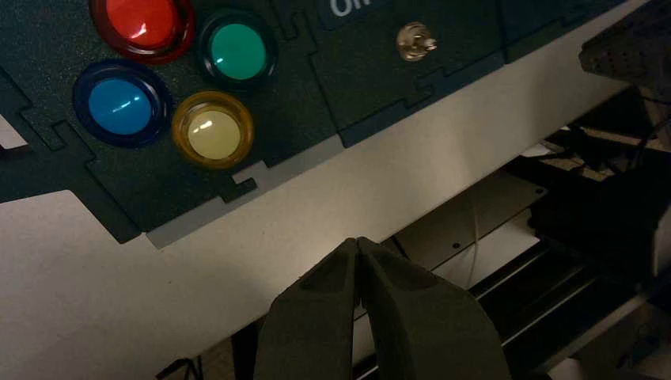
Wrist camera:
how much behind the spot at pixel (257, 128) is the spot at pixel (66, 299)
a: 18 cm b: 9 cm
b
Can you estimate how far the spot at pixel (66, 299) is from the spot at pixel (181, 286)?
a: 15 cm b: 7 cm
b
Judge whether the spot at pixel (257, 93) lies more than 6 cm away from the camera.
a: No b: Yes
b
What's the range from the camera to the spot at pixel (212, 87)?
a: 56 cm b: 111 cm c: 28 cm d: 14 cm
d
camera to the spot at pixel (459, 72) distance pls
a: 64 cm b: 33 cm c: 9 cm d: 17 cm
d
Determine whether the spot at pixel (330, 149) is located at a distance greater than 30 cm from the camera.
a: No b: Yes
a
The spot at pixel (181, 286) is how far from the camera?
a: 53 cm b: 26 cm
b
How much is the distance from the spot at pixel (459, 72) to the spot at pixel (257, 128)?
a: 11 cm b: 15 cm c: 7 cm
a
